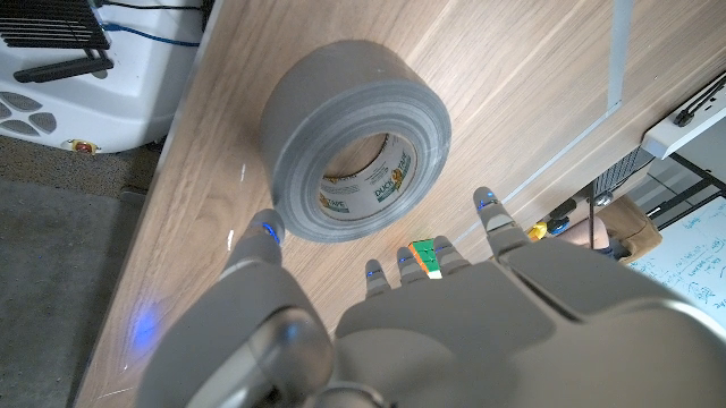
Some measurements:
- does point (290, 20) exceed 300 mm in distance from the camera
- Nope
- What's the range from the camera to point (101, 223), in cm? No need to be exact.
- 98 cm
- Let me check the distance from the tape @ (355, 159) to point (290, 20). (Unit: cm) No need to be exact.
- 11 cm
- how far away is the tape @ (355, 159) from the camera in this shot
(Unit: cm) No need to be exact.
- 23 cm
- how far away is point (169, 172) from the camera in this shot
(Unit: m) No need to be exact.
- 0.18 m
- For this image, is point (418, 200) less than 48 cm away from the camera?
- Yep
